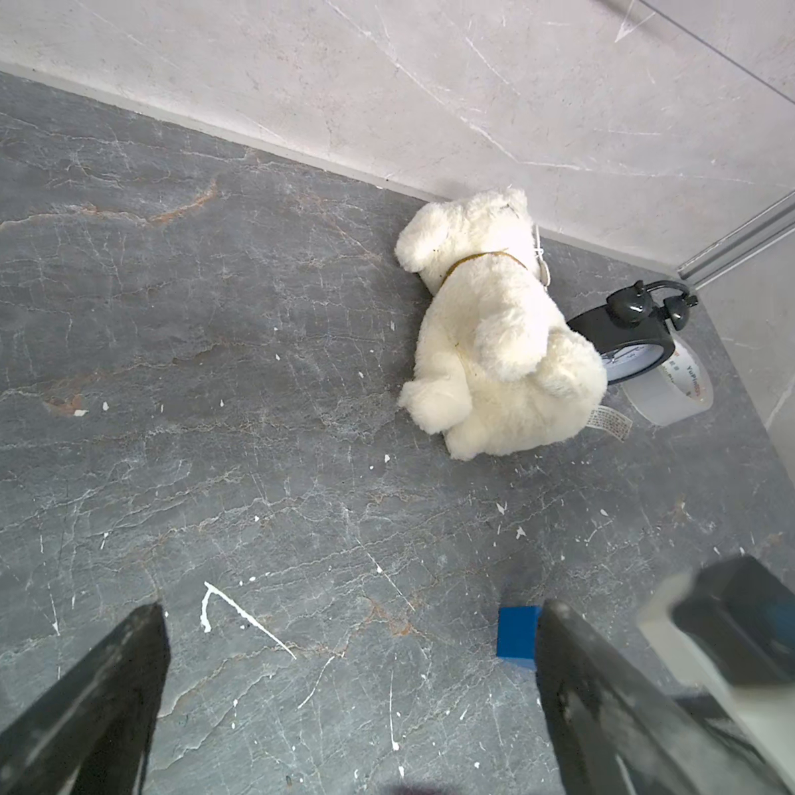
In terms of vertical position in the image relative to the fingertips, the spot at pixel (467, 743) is further down.
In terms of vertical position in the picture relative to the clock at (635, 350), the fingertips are further down.
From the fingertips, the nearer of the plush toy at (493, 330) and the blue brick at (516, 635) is the plush toy.
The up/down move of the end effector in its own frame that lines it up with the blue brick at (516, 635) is 21.3cm down.
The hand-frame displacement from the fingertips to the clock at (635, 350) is 27.3cm to the right, 8.0cm down and 33.0cm forward.
